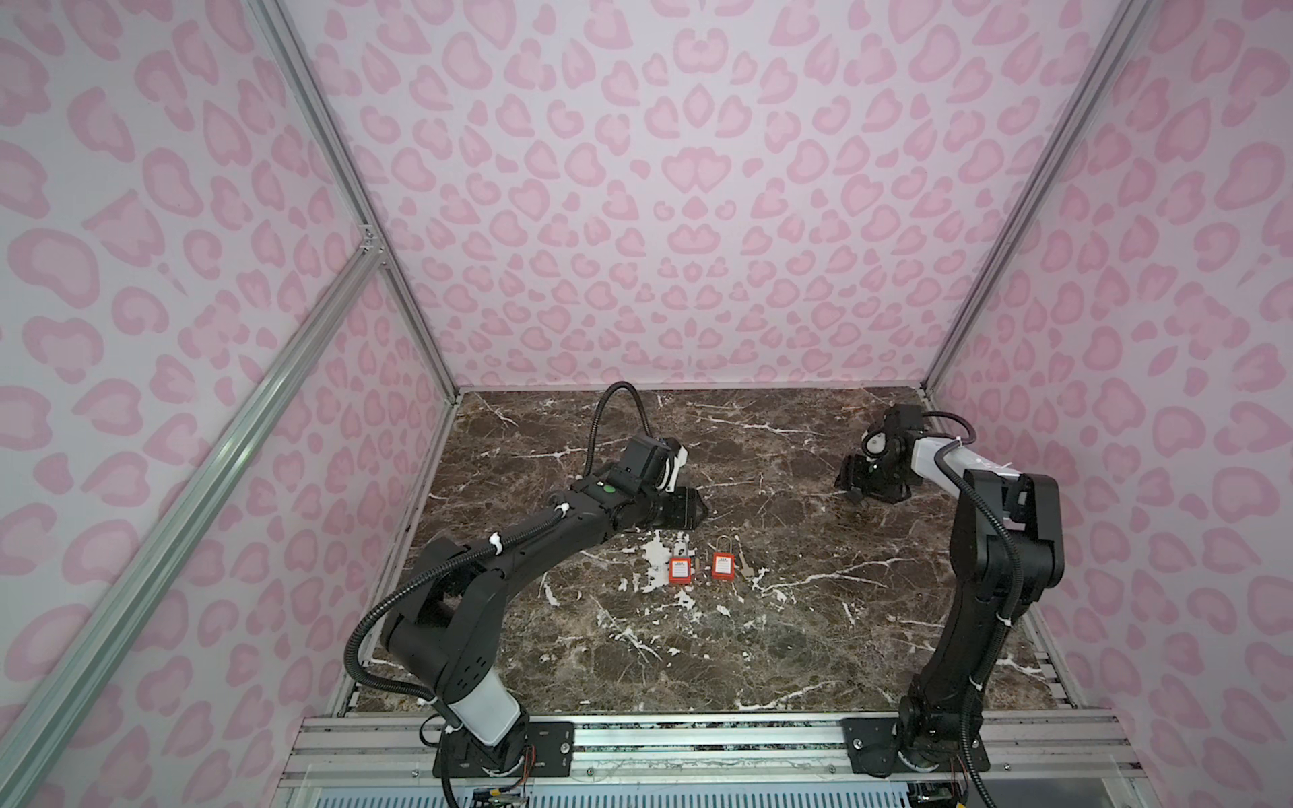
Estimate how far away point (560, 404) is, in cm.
120.7
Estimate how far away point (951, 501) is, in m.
1.023
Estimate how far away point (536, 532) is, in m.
0.541
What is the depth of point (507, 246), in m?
0.987
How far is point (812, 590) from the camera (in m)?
0.907
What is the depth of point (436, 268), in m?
1.017
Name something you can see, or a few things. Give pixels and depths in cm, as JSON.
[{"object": "aluminium base rail", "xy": [722, 752], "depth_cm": 75.9}]
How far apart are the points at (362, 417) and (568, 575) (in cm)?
48.4
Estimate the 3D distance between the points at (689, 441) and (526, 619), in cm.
49.3
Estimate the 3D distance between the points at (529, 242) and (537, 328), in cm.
20.4
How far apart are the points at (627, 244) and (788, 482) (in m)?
0.583
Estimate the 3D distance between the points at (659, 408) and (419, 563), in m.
0.768
